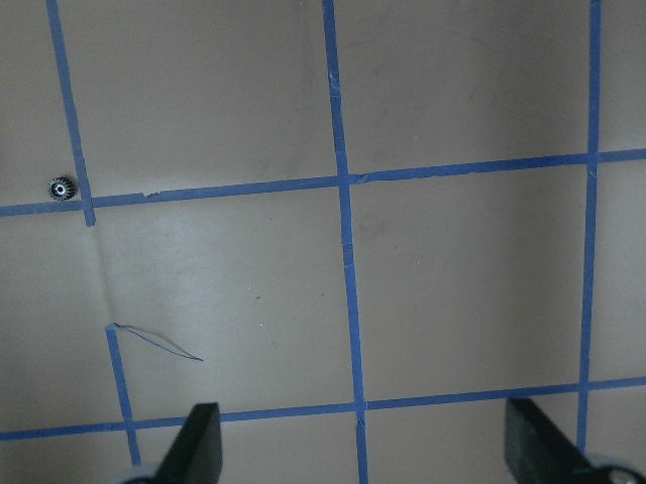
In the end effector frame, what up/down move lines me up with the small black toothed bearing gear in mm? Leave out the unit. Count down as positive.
-78
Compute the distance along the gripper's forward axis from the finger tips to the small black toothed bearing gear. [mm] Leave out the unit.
289
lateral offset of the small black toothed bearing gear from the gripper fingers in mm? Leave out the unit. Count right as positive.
-260
